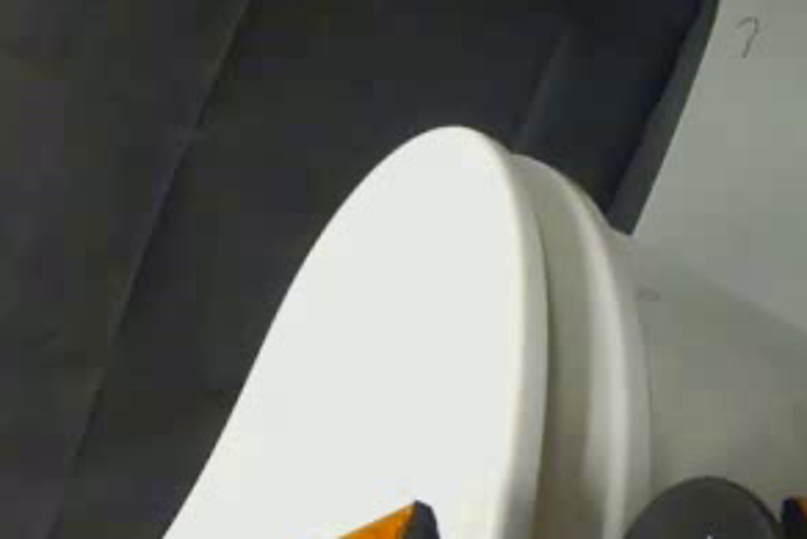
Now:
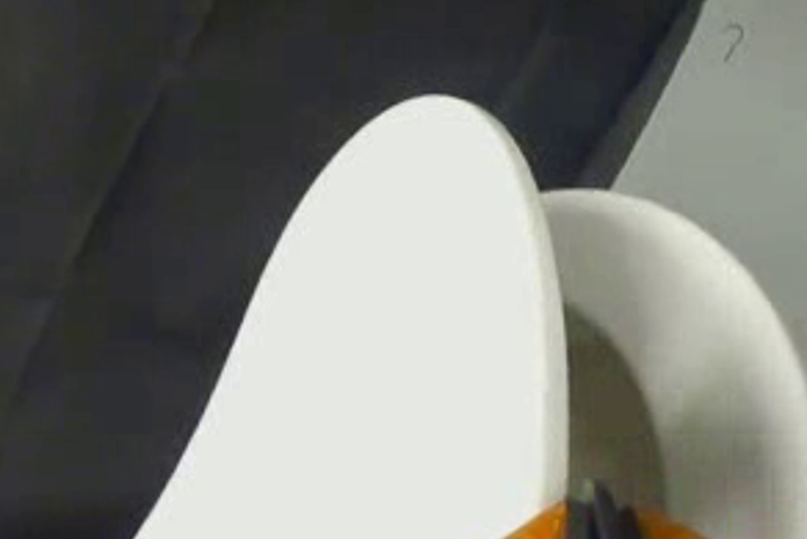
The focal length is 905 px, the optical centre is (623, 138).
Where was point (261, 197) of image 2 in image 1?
[282, 247]
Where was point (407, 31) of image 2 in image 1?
[420, 71]
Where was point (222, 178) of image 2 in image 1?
[256, 231]
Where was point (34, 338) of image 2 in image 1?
[91, 406]
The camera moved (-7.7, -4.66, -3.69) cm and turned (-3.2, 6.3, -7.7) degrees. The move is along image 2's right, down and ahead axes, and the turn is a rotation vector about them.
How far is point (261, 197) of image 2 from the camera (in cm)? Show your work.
Same point in image 1: (282, 247)
Lens distortion: too large to triangulate
Estimated depth ≈ 97.6 cm
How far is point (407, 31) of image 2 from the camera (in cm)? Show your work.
Same point in image 1: (420, 71)
Lens distortion: too large to triangulate
Estimated depth ≈ 102.4 cm
